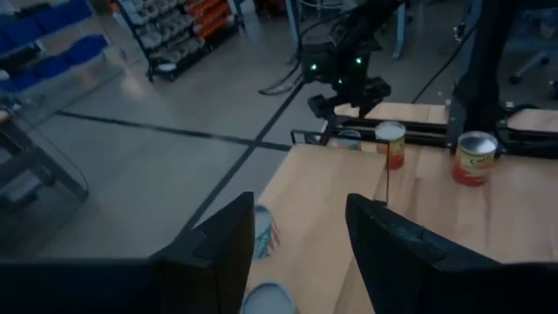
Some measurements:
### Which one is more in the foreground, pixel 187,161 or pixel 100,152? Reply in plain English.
Of pixel 187,161 and pixel 100,152, the shallower in depth is pixel 187,161.

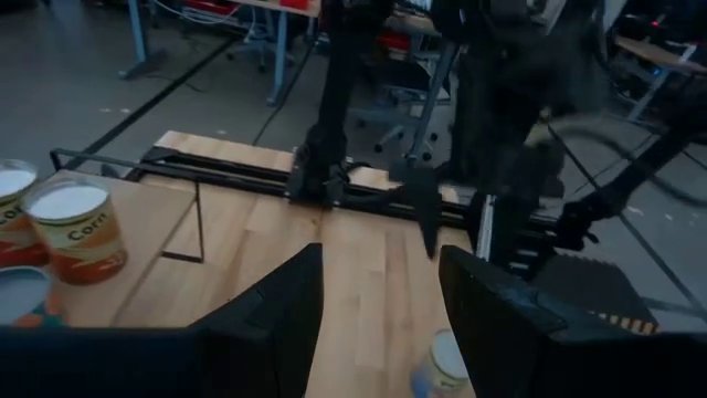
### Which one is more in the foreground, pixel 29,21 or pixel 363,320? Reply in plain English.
Of pixel 29,21 and pixel 363,320, the shallower in depth is pixel 363,320.

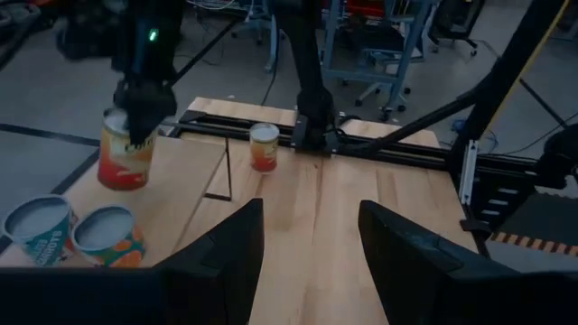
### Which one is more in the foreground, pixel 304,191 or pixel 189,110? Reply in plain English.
Of pixel 304,191 and pixel 189,110, the shallower in depth is pixel 304,191.

